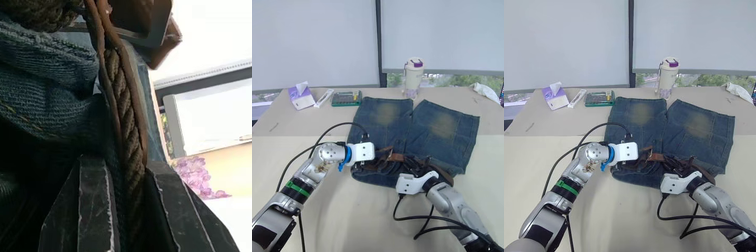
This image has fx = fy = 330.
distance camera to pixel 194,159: 49.5 cm
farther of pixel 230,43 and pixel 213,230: Pixel 230,43
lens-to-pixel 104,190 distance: 7.4 cm
